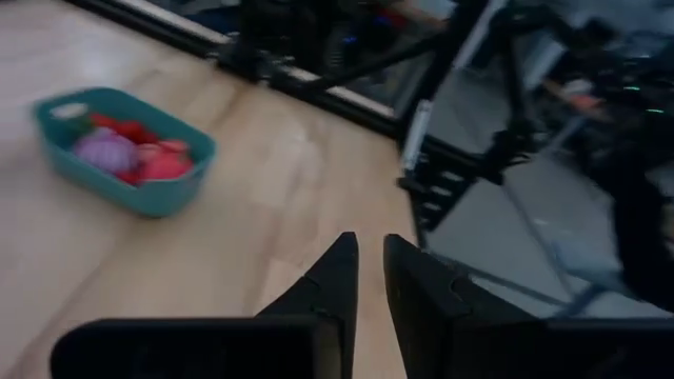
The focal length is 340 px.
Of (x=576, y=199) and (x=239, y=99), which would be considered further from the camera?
(x=576, y=199)

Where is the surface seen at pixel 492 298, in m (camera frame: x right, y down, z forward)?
(0.030, 0.020, 0.065)

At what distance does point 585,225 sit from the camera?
10.241ft

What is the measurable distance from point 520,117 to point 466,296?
74.0 cm

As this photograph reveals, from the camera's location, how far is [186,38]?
28.79 inches

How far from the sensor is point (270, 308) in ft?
0.208

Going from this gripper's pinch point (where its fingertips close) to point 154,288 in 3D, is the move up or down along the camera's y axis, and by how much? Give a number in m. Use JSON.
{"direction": "down", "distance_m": 0.067}

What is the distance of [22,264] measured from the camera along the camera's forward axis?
0.896 feet

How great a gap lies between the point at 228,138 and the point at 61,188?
0.233 m

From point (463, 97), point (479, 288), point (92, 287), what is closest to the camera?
point (479, 288)

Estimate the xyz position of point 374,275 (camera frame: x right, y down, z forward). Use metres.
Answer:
(0.045, 0.105, 0.435)

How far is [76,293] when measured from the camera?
0.899ft

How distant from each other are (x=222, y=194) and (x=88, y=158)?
0.143m

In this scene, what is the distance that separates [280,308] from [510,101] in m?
0.777

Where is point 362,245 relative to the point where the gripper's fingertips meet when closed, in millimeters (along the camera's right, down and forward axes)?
(22, 53, 359)

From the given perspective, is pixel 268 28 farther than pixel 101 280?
Yes

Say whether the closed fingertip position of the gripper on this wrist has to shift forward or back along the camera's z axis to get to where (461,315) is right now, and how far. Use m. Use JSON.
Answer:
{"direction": "back", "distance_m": 0.051}

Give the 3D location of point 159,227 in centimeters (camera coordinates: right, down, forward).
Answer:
(-18.7, 3.6, 35.3)

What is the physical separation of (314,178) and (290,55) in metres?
0.329

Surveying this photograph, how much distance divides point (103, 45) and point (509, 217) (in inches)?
105.07

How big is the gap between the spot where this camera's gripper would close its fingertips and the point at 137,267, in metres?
0.285

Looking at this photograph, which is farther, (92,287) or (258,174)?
(258,174)

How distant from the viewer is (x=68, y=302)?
26.7 centimetres

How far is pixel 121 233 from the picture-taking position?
12.98 inches

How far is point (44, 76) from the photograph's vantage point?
46.5 cm

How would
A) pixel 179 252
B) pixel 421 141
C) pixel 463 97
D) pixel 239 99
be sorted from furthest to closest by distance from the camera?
pixel 463 97 > pixel 421 141 > pixel 239 99 > pixel 179 252

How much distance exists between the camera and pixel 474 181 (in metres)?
0.804
